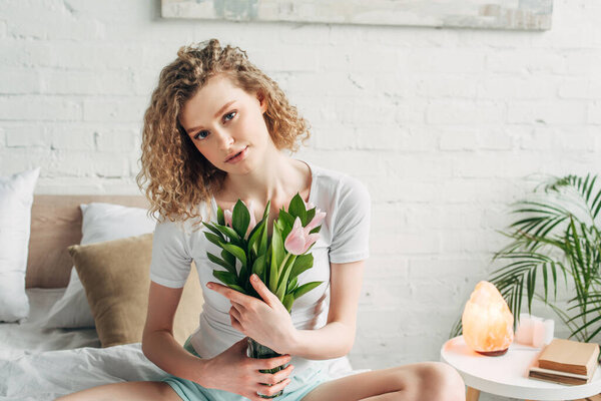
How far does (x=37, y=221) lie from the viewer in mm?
2064

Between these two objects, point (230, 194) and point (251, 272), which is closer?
point (251, 272)

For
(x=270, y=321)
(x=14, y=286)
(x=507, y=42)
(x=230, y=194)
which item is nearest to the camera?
(x=270, y=321)

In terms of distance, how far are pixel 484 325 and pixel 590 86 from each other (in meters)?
1.14

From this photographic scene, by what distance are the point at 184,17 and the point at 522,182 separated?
1450mm

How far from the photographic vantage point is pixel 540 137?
2.25m

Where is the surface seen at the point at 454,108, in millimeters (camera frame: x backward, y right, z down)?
(-2197, 600, -358)

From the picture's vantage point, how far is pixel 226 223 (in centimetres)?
105

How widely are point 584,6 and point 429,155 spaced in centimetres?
84

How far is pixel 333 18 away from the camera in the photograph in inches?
81.5

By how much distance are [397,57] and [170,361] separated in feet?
4.73

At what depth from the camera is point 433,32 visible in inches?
84.7

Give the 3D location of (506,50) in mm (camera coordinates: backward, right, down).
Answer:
(-2195, 803, -584)

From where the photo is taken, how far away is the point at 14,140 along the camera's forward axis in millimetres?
2059

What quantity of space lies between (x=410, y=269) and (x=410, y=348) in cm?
34

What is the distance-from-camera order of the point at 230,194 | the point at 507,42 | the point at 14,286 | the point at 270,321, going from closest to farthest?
1. the point at 270,321
2. the point at 230,194
3. the point at 14,286
4. the point at 507,42

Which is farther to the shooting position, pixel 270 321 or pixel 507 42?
pixel 507 42

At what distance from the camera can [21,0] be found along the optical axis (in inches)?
78.4

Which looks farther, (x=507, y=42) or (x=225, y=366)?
(x=507, y=42)

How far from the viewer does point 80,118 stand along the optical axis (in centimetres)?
207

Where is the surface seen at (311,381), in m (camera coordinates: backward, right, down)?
(-1.27, 0.02, 0.41)

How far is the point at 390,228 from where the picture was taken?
2.24m

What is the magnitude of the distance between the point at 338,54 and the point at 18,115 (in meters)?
1.19
